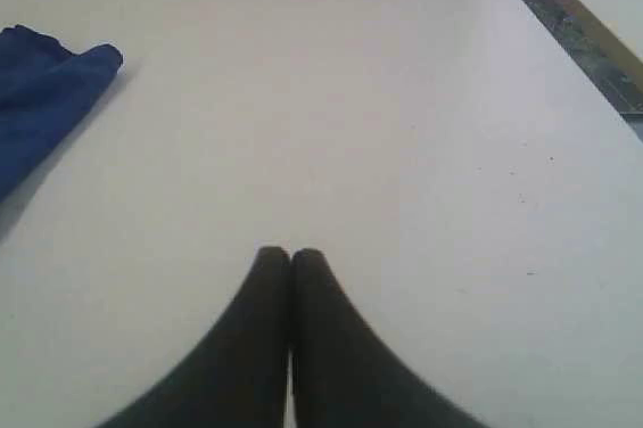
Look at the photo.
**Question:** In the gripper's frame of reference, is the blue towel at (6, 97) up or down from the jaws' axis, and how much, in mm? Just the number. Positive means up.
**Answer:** -41

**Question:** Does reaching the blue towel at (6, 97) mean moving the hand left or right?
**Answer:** left

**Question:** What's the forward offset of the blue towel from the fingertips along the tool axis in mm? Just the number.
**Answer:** 297

